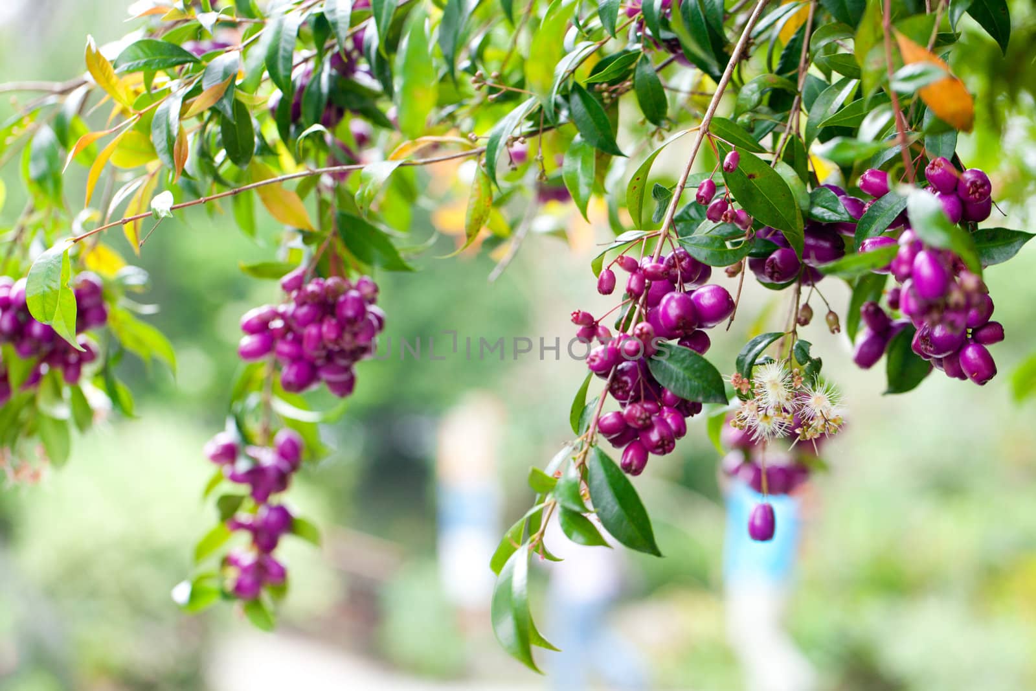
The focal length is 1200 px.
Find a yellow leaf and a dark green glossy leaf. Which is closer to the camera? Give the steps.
Yellow leaf: pixel (942, 89), depth ≈ 47.9 cm
Dark green glossy leaf: pixel (766, 197), depth ≈ 56.1 cm
Depths: 47.9 < 56.1
Closer: yellow leaf
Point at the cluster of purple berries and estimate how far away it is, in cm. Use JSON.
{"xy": [632, 349], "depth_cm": 54.3}
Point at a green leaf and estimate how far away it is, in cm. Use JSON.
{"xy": [416, 79], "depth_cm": 53.5}
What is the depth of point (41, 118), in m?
0.810
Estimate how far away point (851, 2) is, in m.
0.592
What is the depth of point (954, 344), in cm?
54.7
